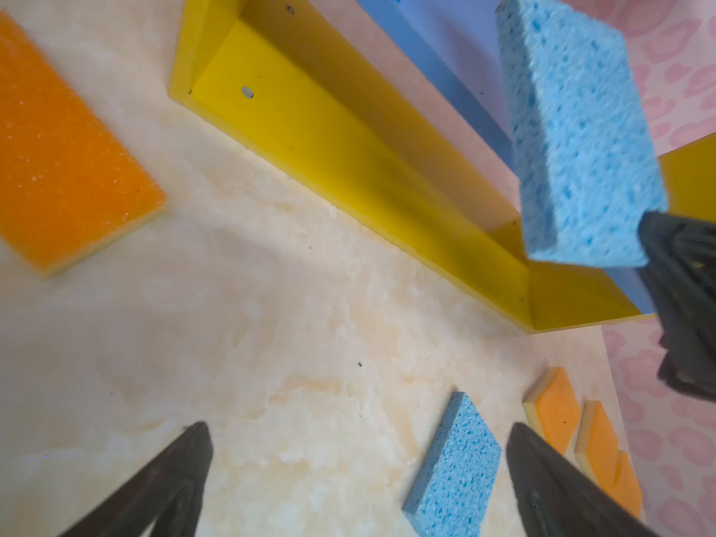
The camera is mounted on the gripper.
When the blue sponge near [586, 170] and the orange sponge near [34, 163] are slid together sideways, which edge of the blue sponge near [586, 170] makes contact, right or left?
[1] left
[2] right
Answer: 1
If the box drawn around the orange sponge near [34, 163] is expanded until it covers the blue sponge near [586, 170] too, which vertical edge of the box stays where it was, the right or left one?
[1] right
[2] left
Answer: 2
